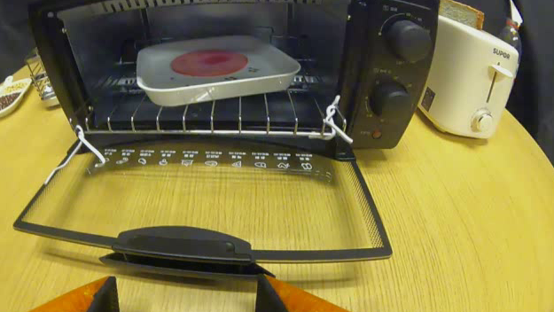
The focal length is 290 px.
| the curved black handle at (183,245) depth from viewpoint | 139mm |
| more distant of the point at (25,191) / the point at (58,260) | the point at (25,191) |
| distance camera to the point at (413,50) | 194mm |
| viewer distance to the point at (210,276) | 150mm |
| distance the shallow white tray at (217,70) to the curved black handle at (183,245) | 164mm |
| viewer distance to the point at (10,231) | 166mm |
| estimated depth of the shallow white tray at (217,70) | 231mm |
| measured depth of the point at (95,89) | 234mm |
